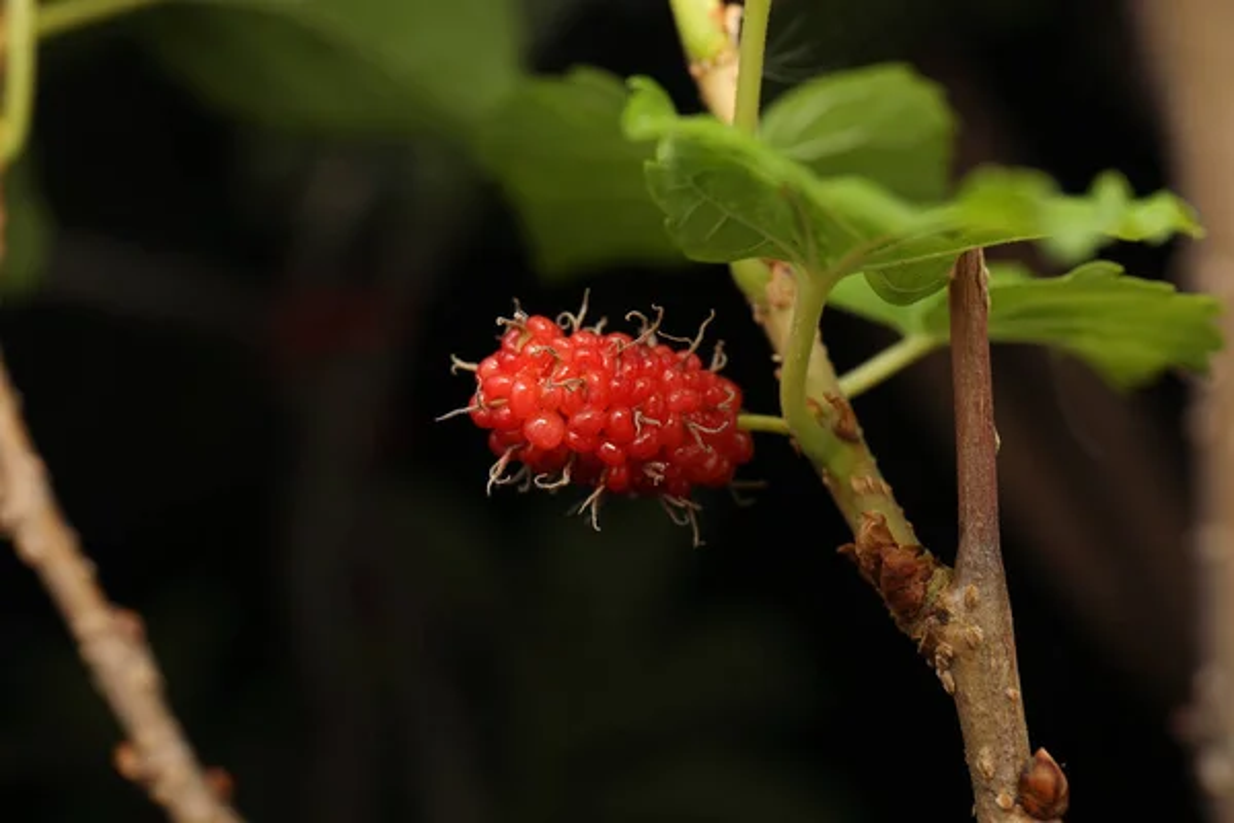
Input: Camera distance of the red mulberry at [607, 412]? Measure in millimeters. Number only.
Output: 172
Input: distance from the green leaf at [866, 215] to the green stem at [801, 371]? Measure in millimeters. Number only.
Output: 21
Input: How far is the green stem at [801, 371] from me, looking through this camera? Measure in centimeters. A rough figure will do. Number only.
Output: 17
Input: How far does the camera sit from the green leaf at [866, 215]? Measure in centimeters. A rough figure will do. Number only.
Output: 15
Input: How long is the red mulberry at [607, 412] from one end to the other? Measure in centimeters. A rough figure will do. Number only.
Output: 2
